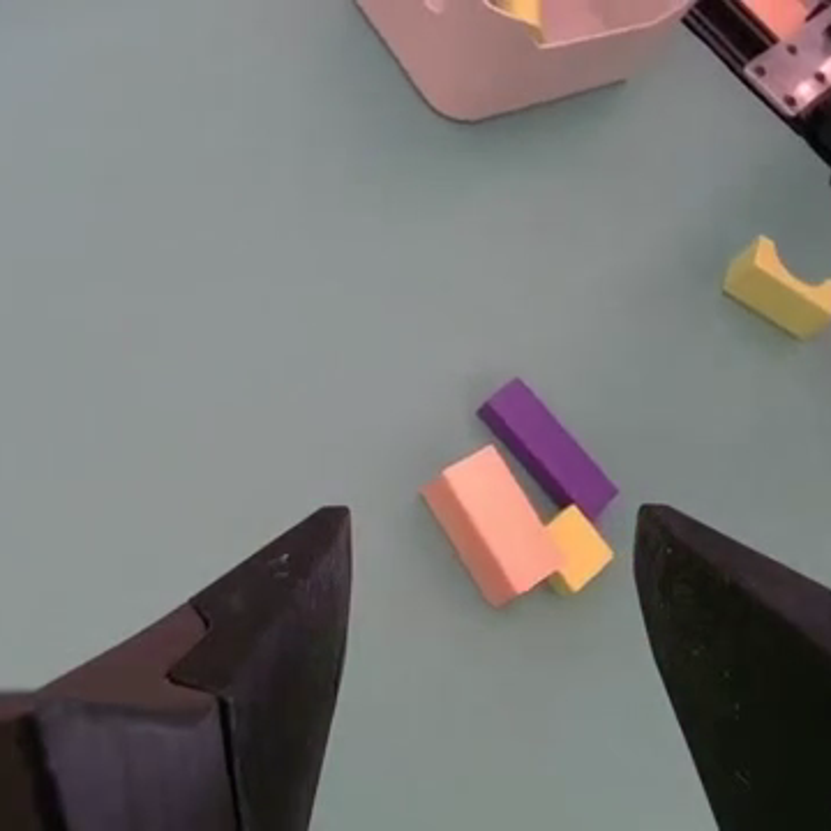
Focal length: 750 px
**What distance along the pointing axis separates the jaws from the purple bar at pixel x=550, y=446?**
Around 238 millimeters to go.

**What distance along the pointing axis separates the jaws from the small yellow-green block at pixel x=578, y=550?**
Around 203 millimeters to go.

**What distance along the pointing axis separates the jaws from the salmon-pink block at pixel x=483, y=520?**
Around 186 millimeters to go.

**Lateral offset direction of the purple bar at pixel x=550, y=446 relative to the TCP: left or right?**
Right, I think.

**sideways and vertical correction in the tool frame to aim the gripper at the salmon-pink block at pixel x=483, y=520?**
Go 14 millimeters right and 91 millimeters down.

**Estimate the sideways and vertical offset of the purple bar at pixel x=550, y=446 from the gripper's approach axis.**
The gripper should go 50 millimeters right and 78 millimeters down.

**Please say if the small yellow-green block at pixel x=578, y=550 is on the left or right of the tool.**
The answer is right.

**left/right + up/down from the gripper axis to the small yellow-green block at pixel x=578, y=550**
Shift 59 millimeters right and 115 millimeters down.

